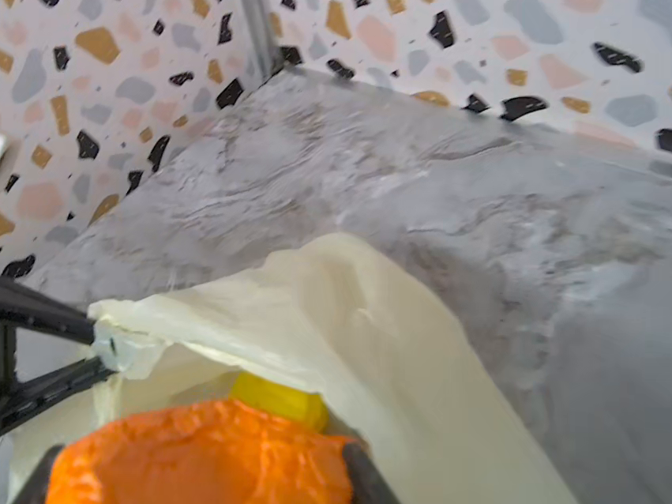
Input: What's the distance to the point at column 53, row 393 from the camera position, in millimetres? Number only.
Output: 232
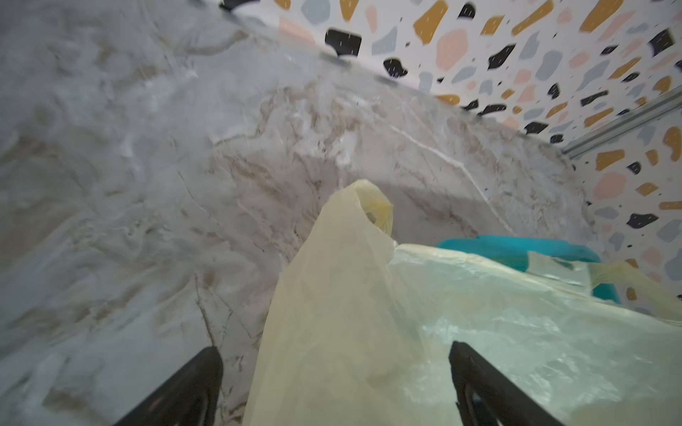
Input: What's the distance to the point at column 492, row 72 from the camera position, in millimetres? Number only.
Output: 431
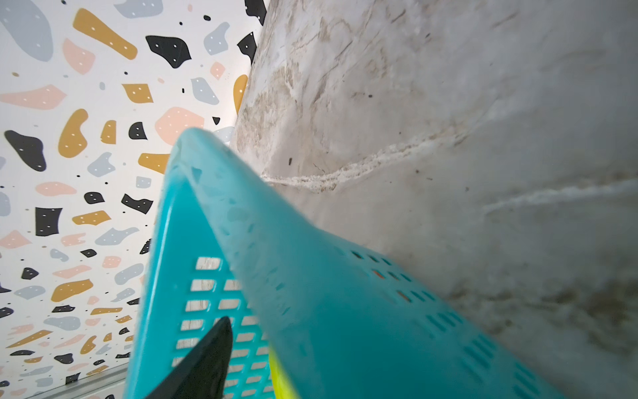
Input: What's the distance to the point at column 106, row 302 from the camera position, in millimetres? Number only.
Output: 458
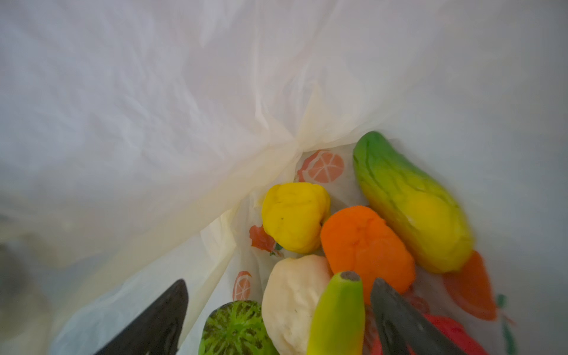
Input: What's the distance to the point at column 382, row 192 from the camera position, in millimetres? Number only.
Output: 165
